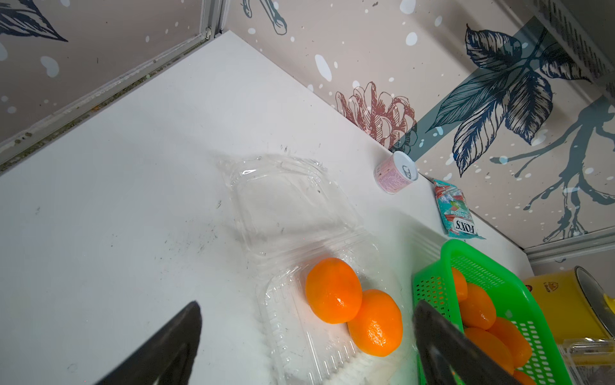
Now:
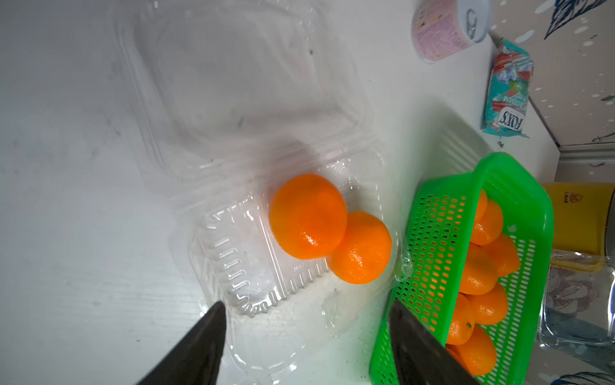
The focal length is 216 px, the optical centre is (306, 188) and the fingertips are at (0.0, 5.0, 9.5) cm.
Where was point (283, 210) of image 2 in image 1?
[315, 278]
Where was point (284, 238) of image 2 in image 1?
[319, 301]
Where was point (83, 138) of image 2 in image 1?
[198, 239]
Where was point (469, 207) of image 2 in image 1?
[446, 276]
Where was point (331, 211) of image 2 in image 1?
[350, 279]
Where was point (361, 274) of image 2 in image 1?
[382, 340]
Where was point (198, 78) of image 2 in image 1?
[260, 207]
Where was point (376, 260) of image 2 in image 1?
[392, 327]
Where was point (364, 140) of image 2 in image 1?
[360, 236]
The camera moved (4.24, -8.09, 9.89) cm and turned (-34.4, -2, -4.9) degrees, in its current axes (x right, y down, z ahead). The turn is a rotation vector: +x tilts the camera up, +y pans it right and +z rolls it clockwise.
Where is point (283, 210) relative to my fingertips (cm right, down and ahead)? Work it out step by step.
Match in image 1: (315, 278)
Lens distortion: small, but non-square pixels can throw off triangulation
Depth: about 18.1 cm
Right of the camera = (x - centre x) * depth / focal length = (283 - 306) * 18.1 / 216 = -1.9 cm
Down from the camera = (y - centre y) * depth / focal length = (210 - 188) * 18.1 / 216 = 1.8 cm
Offset = (right, down, depth) - fingertips = (-1.9, 1.8, 18.1) - (0.0, 5.0, 9.5) = (-1.9, -3.2, 8.6) cm
Between the fingers? no
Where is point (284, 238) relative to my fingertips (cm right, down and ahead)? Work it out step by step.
Match in image 1: (319, 301)
Lens distortion: small, but non-square pixels can throw off triangulation
Depth: about 18.7 cm
Right of the camera: about -1.8 cm
Down from the camera: about 4.1 cm
Offset = (right, down, depth) - fingertips = (-1.8, 4.1, 18.7) - (0.0, 5.0, 9.5) = (-1.8, -0.9, 9.2) cm
Between the fingers? no
